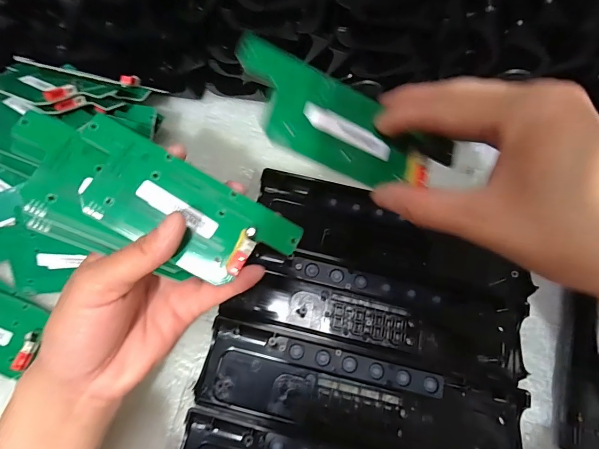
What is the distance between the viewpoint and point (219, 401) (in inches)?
11.09

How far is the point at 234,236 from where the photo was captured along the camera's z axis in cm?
21.2

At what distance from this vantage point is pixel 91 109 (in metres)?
0.313

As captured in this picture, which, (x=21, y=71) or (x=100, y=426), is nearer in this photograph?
(x=100, y=426)

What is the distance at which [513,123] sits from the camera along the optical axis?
5.66 inches

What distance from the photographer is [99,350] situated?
0.605 feet

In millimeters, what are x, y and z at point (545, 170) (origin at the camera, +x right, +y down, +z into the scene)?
(95, -21, 140)

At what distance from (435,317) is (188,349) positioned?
210 mm

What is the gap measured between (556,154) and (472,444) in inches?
9.49

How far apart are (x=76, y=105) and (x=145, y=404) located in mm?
252

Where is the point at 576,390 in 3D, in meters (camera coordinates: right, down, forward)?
(0.211, 0.126, 0.275)

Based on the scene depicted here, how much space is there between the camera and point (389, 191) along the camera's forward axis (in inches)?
7.33

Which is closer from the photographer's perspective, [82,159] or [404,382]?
[82,159]

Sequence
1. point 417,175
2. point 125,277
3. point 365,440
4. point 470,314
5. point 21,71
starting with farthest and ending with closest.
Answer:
point 21,71 > point 470,314 > point 365,440 > point 417,175 > point 125,277

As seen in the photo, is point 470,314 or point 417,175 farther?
point 470,314

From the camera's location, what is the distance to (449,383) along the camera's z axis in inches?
11.38

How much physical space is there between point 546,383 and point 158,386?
1.034 feet

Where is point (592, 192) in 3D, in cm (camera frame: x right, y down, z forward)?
(10.9, -1.2, 13.4)

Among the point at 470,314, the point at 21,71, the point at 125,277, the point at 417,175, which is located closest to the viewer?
the point at 125,277

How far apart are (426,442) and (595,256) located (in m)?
0.208

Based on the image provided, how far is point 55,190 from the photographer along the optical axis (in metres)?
0.197

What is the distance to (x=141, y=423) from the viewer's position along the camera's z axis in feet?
0.917

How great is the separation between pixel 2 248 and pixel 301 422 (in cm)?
29.1
